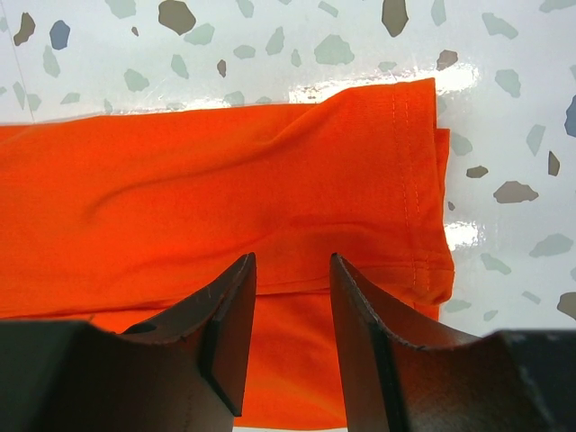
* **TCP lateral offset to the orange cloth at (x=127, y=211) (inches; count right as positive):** -3.8
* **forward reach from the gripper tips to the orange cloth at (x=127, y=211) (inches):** 2.1
